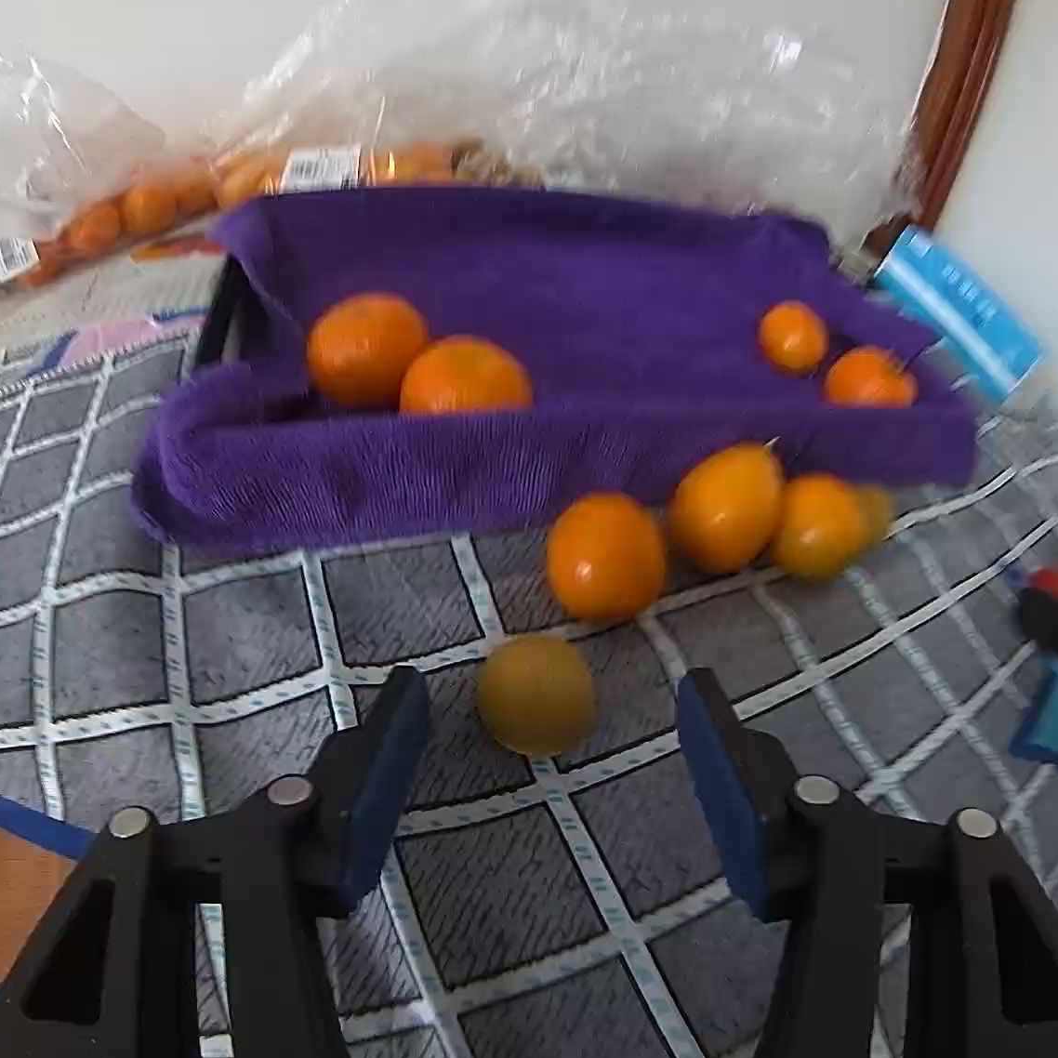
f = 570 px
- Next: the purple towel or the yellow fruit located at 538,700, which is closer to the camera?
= yellow fruit
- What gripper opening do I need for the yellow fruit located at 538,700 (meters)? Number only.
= 0.025
